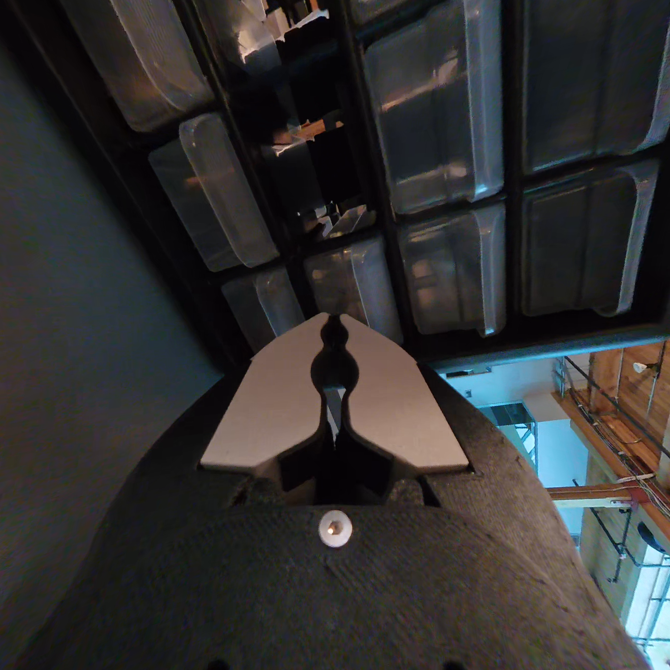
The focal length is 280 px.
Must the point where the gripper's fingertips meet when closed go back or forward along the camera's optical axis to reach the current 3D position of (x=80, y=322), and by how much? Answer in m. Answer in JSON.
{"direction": "back", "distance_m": 0.044}

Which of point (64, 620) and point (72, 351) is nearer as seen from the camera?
point (64, 620)

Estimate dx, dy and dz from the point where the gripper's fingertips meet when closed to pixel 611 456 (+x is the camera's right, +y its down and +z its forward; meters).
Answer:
(3.798, 1.683, 3.715)

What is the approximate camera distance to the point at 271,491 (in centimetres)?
5.8

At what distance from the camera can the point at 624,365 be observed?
393.1 centimetres

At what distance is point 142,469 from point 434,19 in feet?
0.47

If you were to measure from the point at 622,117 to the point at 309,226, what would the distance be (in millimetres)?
113

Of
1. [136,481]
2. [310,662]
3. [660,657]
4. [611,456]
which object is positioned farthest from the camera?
[660,657]

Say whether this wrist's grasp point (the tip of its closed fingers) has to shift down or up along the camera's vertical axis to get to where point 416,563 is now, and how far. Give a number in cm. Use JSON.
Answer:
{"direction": "down", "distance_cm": 4.5}

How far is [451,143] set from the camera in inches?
3.74

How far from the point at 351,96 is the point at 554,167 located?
0.07 meters

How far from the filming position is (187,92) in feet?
0.32

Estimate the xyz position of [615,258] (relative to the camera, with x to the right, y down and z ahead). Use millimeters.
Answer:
(103, -28, 104)

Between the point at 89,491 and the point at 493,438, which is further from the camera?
the point at 89,491

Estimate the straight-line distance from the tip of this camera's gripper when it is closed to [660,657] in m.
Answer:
8.36

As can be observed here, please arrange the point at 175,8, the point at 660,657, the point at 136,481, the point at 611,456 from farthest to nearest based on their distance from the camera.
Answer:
the point at 660,657 > the point at 611,456 > the point at 175,8 > the point at 136,481

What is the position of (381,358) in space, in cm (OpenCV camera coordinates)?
(1.6, 0.8, 9.8)

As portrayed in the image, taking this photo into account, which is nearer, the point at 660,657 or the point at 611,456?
the point at 611,456

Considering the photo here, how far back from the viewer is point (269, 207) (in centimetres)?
11.6

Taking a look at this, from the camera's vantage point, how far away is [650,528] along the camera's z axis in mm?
3186

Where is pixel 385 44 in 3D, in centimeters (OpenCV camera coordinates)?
(1.6, -9.0, 8.8)

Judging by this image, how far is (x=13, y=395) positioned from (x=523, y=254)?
0.18 metres

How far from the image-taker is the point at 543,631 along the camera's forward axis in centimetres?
3.9

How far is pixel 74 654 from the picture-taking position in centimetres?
3.7

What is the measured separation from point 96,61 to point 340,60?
87mm

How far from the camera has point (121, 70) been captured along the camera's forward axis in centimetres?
9.9

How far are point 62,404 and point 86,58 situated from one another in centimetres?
12.1
